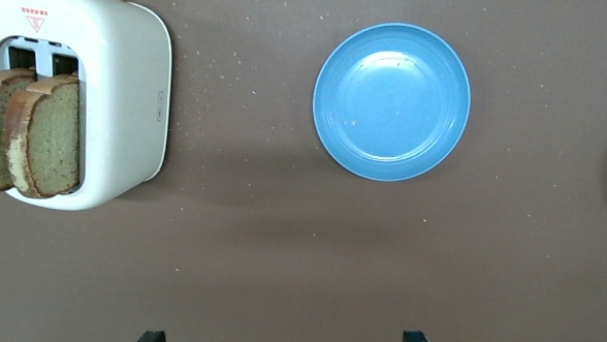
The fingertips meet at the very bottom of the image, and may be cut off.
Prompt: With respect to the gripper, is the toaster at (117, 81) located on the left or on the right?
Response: Left.

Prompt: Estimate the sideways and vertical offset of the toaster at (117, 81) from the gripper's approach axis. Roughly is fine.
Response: 7 inches to the left; 6 inches up.

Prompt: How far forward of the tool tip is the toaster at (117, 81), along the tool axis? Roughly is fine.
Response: About 10 inches.

